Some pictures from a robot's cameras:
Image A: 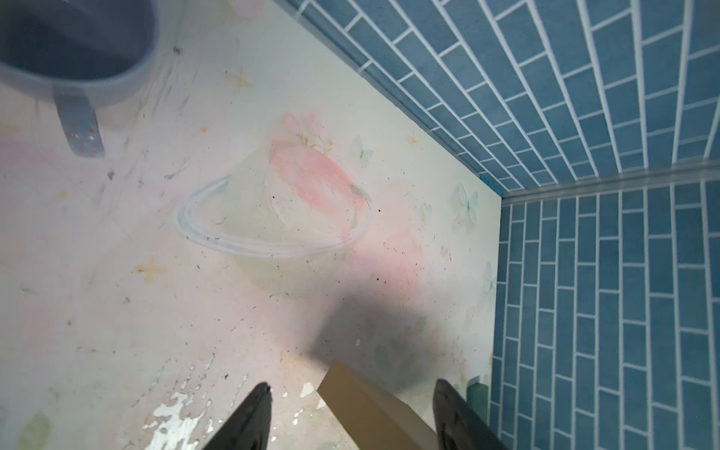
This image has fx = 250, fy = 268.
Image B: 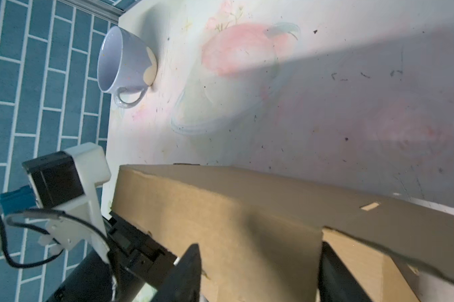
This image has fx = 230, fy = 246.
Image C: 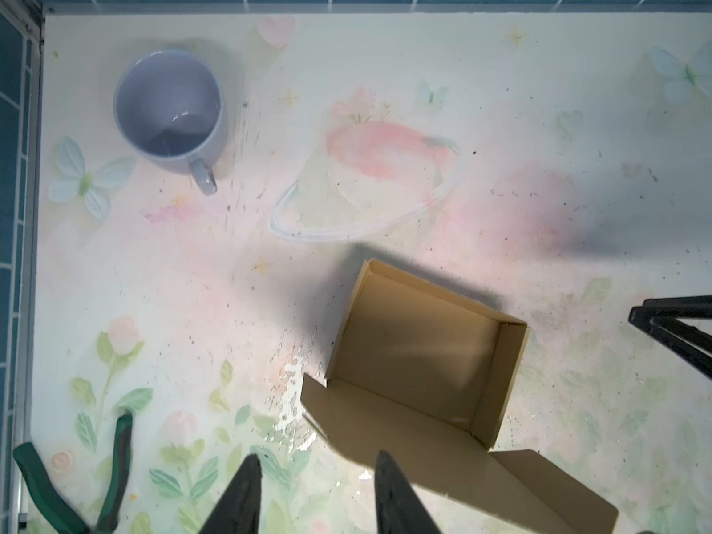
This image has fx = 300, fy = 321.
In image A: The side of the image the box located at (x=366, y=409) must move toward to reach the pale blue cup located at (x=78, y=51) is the left.
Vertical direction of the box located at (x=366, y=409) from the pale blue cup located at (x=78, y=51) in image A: down
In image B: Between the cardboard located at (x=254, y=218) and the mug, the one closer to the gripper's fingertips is the cardboard.
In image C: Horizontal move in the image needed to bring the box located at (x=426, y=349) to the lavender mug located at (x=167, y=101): left.
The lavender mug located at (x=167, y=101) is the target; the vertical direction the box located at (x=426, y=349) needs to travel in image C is up.
